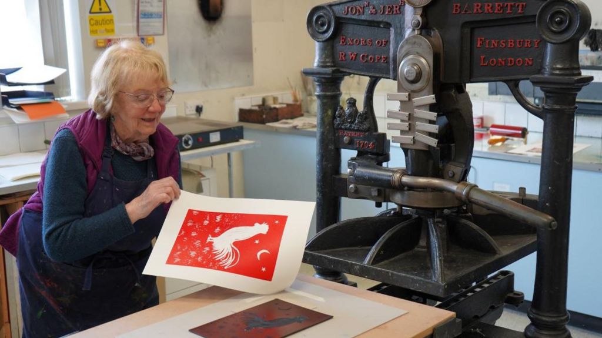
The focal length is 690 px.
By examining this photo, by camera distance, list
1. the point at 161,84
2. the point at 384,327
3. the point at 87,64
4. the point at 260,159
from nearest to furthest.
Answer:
the point at 384,327, the point at 161,84, the point at 87,64, the point at 260,159

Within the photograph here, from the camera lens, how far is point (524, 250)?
1.48 meters

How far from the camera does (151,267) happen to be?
58.3 inches

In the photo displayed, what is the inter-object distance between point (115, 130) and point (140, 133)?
0.08 meters

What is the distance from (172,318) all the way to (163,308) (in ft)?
0.20

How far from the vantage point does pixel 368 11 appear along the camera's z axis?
152 centimetres

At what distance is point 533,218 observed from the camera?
1227 mm

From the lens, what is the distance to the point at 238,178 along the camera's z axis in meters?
4.57

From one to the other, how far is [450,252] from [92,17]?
108 inches

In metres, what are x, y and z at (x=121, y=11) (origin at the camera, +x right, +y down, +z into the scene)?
(-0.97, -0.85, 3.71)

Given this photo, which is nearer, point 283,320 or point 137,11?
point 283,320

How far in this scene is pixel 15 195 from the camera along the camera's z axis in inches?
111

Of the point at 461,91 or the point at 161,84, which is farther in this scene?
the point at 161,84

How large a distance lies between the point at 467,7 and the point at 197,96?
9.81 feet

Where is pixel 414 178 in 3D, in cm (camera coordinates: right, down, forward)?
(23, 2, 140)

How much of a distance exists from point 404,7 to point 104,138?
81cm

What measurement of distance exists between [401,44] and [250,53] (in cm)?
312

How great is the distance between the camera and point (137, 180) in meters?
1.79

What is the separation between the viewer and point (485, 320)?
157 cm

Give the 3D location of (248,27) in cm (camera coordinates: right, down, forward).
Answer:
(-34, -91, 441)

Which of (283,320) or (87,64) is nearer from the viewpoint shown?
(283,320)

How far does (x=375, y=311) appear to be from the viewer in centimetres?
135

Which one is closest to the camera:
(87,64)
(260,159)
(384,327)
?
(384,327)
